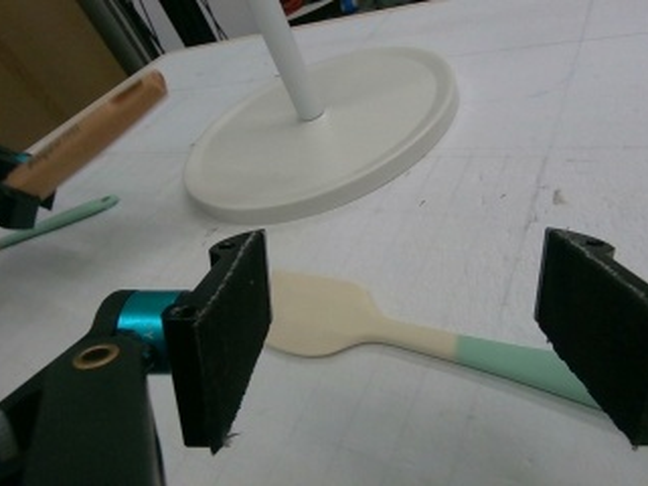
Q: From where this photo was taken, how far away is the spot at pixel (430, 225)?
A: approx. 0.213m
Q: The spatula @ (335, 327) and the spot at pixel (333, 126): how much farther off is the second one?
A: approx. 0.110m
Q: Range to the spot at pixel (175, 298)?
A: approx. 0.081m
Q: camera to the spot at pixel (189, 365) distance pls
A: approx. 0.070m
